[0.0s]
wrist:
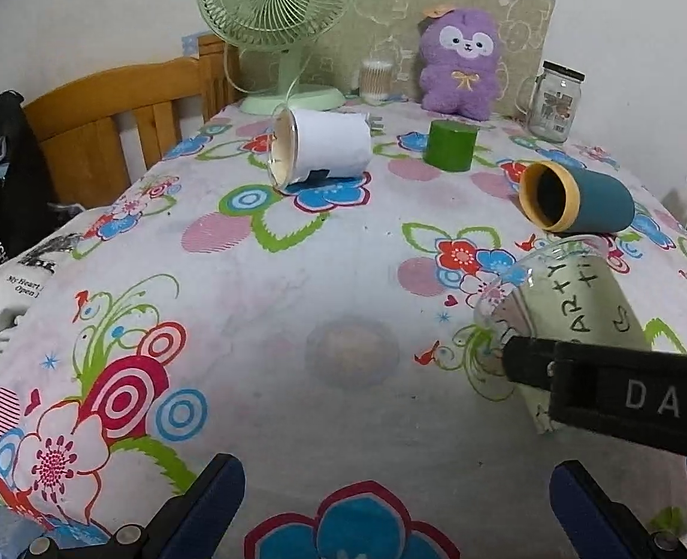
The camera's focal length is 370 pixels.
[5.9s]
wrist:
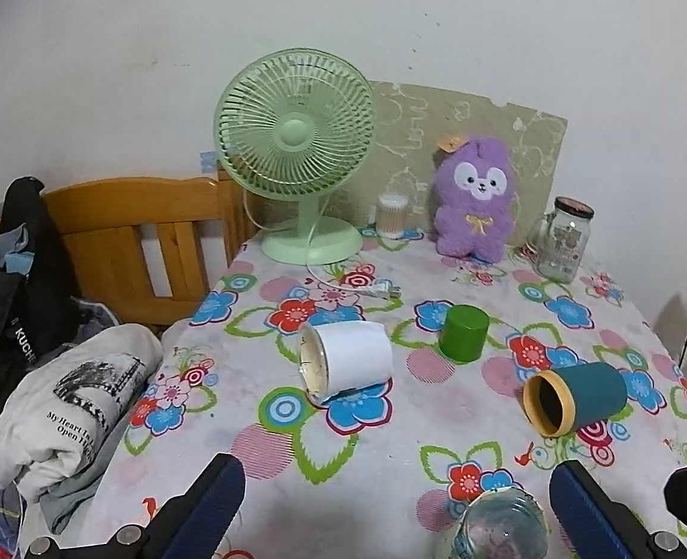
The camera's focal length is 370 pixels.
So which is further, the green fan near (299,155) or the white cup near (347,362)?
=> the green fan
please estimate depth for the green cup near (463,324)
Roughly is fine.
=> 37 cm
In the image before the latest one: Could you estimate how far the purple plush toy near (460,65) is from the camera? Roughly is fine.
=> 51 cm
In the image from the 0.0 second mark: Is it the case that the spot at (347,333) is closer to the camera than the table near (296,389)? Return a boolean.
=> false
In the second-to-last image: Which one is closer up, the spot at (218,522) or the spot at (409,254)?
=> the spot at (218,522)
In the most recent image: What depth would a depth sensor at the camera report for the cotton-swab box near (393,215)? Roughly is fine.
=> 66 cm
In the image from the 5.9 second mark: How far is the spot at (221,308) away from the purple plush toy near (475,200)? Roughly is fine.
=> 42 cm
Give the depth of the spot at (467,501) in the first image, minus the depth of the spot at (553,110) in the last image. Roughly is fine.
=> -44 cm
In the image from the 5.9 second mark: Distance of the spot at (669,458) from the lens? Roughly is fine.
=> 24 cm
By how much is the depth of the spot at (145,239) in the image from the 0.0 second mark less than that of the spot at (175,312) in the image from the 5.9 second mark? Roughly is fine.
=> 56 cm
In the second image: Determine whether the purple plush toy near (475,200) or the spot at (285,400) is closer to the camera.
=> the spot at (285,400)
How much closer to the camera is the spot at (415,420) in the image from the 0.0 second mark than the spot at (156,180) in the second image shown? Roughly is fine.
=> 52 cm
